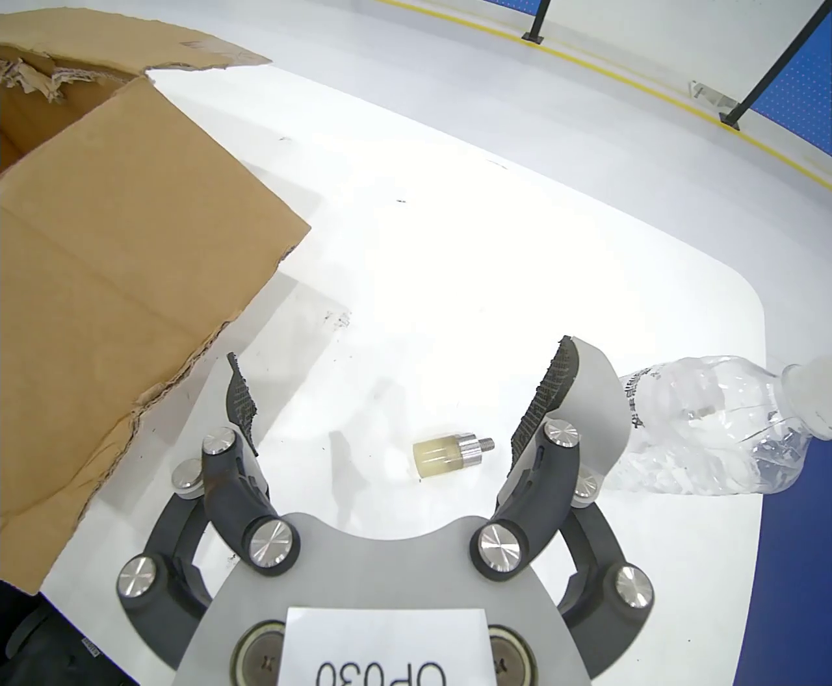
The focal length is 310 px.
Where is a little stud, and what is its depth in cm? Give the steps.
Position in the image: (452, 452)
Edges: (414, 462), (494, 443)
Apparent size = sqrt((494 - 414)^2 + (462 - 443)^2) = 82 px
Physical size ≈ 6.8 cm
Depth = focal length * physical size / apparent size = 310 * 6.8 / 82 = 25.7 cm
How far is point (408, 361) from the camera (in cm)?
27.9
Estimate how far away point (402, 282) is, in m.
0.31
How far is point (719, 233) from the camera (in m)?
1.27
